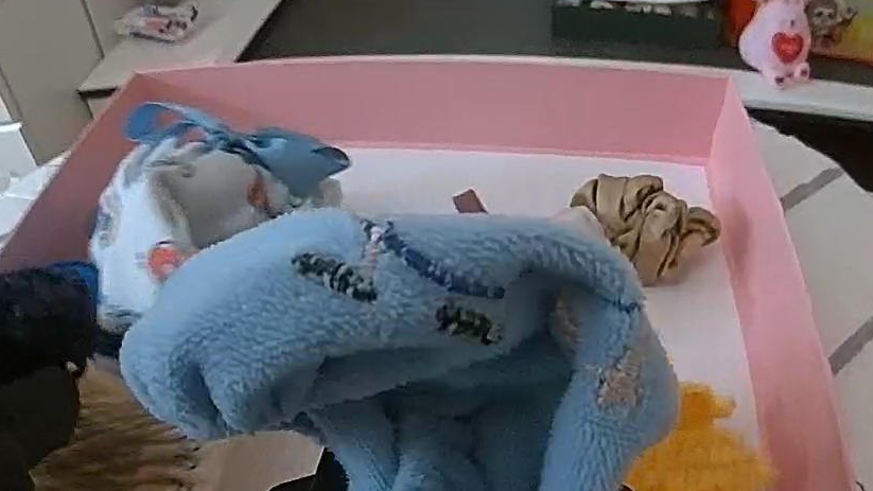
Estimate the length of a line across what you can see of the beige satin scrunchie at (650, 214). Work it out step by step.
Physical size: about 4.4 cm
Edges: (610, 175), (688, 260)
Apparent size = sqrt((688 - 610)^2 + (260 - 175)^2) = 115 px
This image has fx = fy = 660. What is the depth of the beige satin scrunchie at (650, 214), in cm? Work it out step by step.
Distance from the camera = focal length * physical size / apparent size = 660 * 4.4 / 115 = 25.3 cm
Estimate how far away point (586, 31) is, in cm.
106.4
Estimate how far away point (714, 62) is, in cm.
98.4
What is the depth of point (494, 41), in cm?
108.1
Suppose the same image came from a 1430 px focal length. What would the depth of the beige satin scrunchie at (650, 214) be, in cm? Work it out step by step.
Distance from the camera = focal length * physical size / apparent size = 1430 * 4.4 / 115 = 54.7 cm
